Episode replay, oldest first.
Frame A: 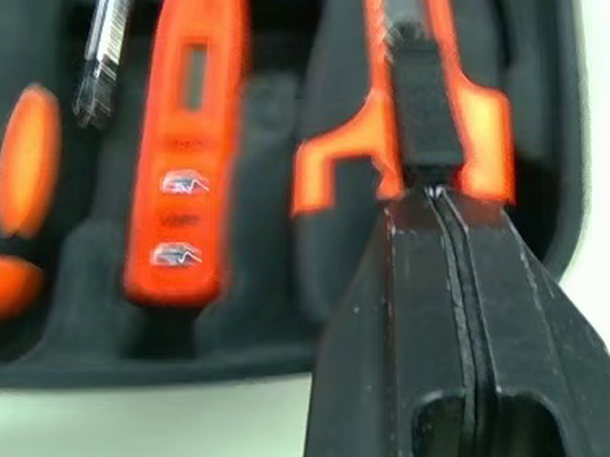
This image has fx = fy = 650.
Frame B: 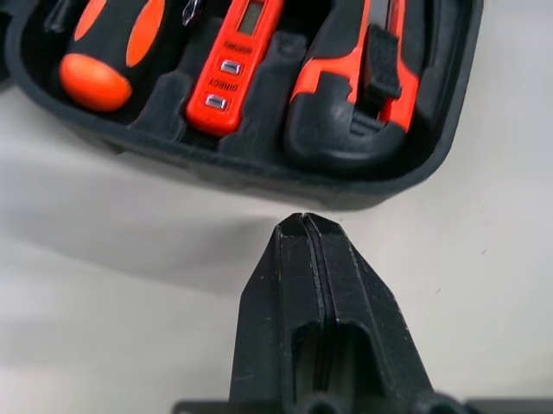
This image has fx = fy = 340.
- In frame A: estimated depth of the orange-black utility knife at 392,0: 0.122 meters
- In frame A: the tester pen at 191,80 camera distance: 0.132 meters
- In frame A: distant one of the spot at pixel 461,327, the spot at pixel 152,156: the spot at pixel 152,156
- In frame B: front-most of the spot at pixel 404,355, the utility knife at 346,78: the spot at pixel 404,355
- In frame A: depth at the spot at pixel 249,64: 0.141 meters
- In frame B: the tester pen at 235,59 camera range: 0.119 meters
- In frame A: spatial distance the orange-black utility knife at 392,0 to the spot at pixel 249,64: 0.036 meters
